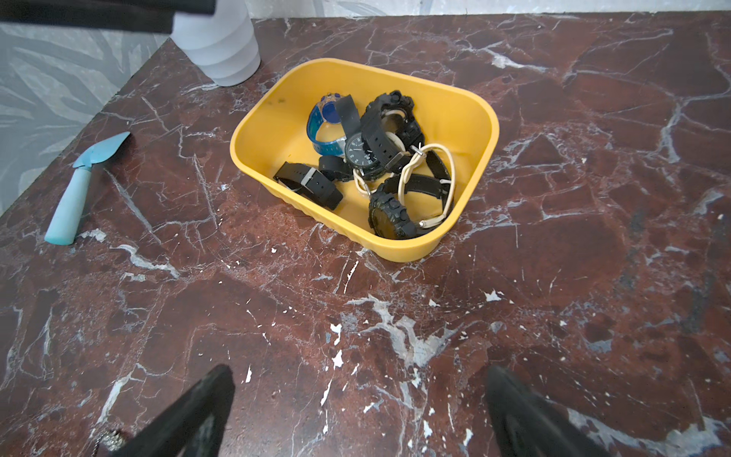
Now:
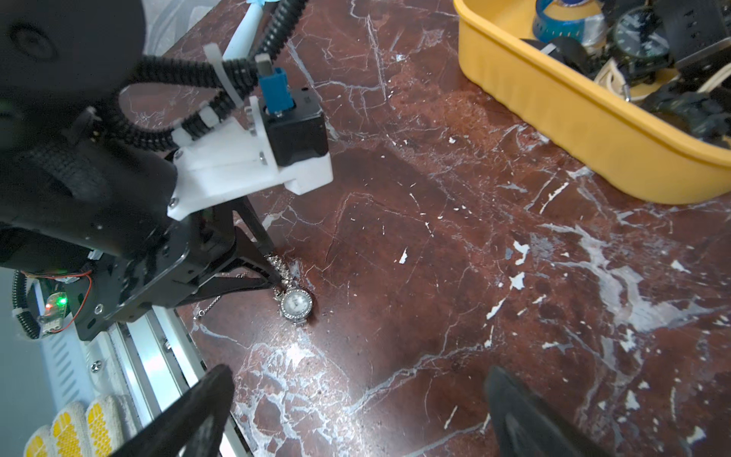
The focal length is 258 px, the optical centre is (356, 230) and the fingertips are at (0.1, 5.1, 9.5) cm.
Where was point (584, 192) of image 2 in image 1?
[369, 265]
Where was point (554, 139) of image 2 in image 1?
[338, 232]
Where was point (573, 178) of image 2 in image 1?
[361, 256]
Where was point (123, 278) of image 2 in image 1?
out of view
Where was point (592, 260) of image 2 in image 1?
[383, 319]
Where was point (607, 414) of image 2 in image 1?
[414, 450]
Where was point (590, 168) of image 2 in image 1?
[366, 248]
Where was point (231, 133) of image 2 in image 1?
out of view
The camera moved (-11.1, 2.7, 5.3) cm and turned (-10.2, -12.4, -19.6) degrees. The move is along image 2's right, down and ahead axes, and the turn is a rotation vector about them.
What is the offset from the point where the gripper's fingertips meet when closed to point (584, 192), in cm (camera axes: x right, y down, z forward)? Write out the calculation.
Same point in image 1: (369, 265)
Lens distortion: small
Without the rotation = (369, 265) rotated by (10.2, 12.4, 19.6) degrees = (420, 232)
Disparity in x = 420 - 584 = -164 px
Pixels from centre = 420 - 356 = 64 px
Depth = (focal length * move right - pixels from centre * move ahead) / disparity = (258 * (-11.1) - 64 * 5.3) / (-164) = (-2863.8 - 339.2) / (-164) = -3203 / (-164) = 19.5 cm
Right of the camera: about 17.3 cm
Down from the camera: about -2.7 cm
From the fingertips = (right, down, depth) - fingertips = (17.3, -2.7, 19.5) - (0.1, 5.1, 9.5) = (17.2, -7.8, 10.0) cm
Would closing now pinch that exact spot? no
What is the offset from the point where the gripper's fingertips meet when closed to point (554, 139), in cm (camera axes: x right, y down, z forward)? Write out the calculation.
Same point in image 1: (338, 232)
Lens distortion: small
Without the rotation = (338, 232) rotated by (10.2, 12.4, 19.6) degrees = (402, 190)
Disparity in x = 402 - 554 = -152 px
Pixels from centre = 402 - 356 = 46 px
Depth = (focal length * move right - pixels from centre * move ahead) / disparity = (258 * (-11.1) - 46 * 5.3) / (-152) = (-2863.8 - 243.8) / (-152) = -3107.6 / (-152) = 20.4 cm
Right of the camera: about 15.8 cm
Down from the camera: about -6.7 cm
From the fingertips = (right, down, depth) - fingertips = (15.8, -6.7, 20.4) - (0.1, 5.1, 9.5) = (15.7, -11.8, 10.9) cm
Would closing now pinch that exact spot? no
